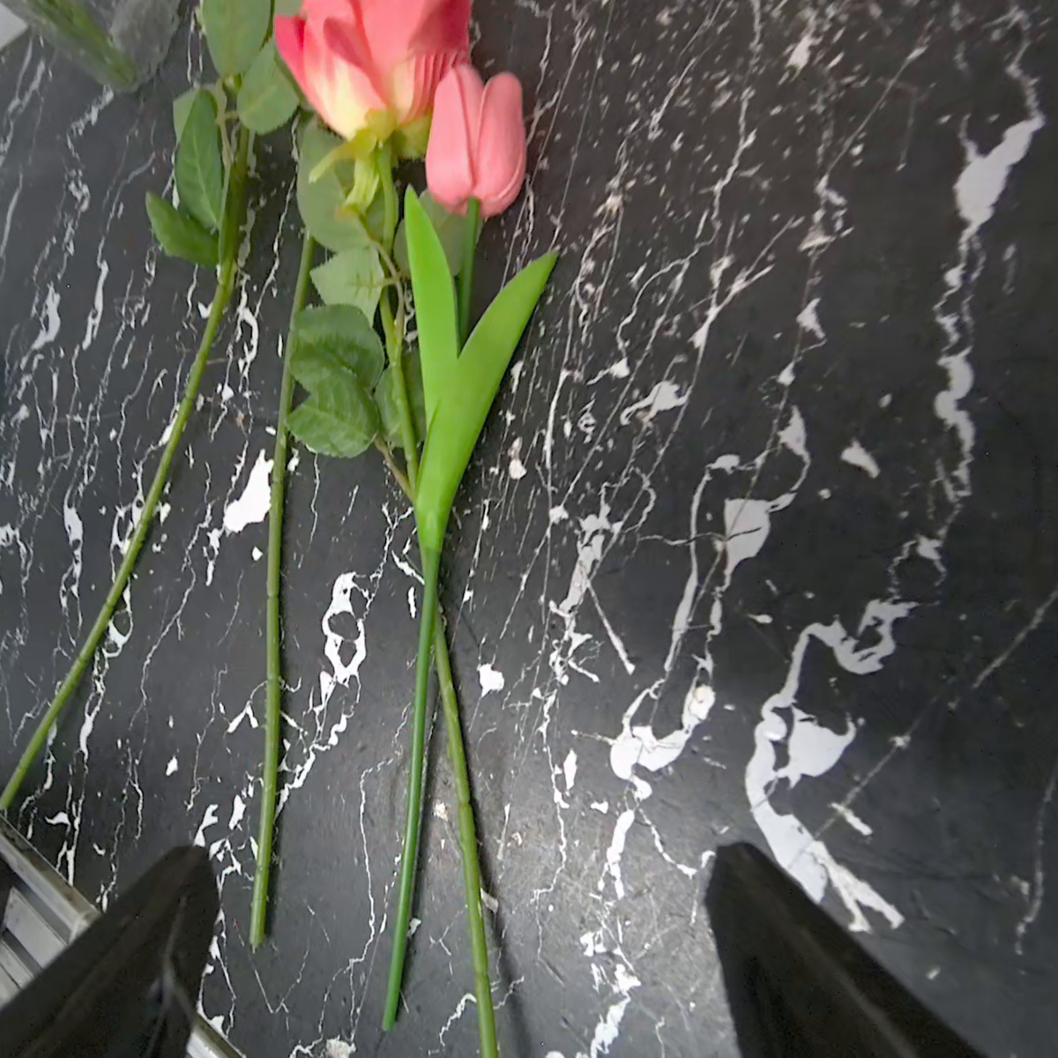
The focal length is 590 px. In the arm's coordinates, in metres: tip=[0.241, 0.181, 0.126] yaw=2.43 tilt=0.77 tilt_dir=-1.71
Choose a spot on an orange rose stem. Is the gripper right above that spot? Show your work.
Orange rose stem: at (303, 280)
Where the gripper would land: (630, 756)
Gap right in the picture ≈ -0.144 m
Gap up in the picture ≈ 0.191 m
Picture right, in the arm's axes = (cos(yaw), sin(yaw)) = (cos(2.43), sin(2.43)) = (-0.757, 0.653)
Picture up, in the arm's axes = (-sin(yaw), cos(yaw)) = (-0.653, -0.757)
Move = gap right × picture right + gap up × picture up = -0.144 × (-0.757, 0.653) + 0.191 × (-0.653, -0.757) = (-0.016, -0.239) m
Target = tip + move = (0.241, 0.181) + (-0.016, -0.239) = (0.225, -0.058) m
Distance to move = √((-0.016)² + (-0.239)²) = 0.240 m
Lined up (within 0.02 m)? 0.240 ≥ 0.02, so no
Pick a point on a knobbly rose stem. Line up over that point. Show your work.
Knobbly rose stem: at (238, 167)
Where the gripper would land: (630, 756)
Gap right in the picture ≈ -0.185 m
Gap up in the picture ≈ 0.257 m
Picture right, in the arm's axes = (cos(yaw), sin(yaw)) = (cos(2.43), sin(2.43)) = (-0.757, 0.653)
Picture up, in the arm's axes = (-sin(yaw), cos(yaw)) = (-0.653, -0.757)
Move = gap right × picture right + gap up × picture up = -0.185 × (-0.757, 0.653) + 0.257 × (-0.653, -0.757) = (-0.028, -0.315) m
Target = tip + move = (0.241, 0.181) + (-0.028, -0.315) = (0.213, -0.134) m
Distance to move = √((-0.028)² + (-0.315)²) = 0.316 m
Lined up to begin with (within 0.02 m)? 0.316 ≥ 0.02, so no
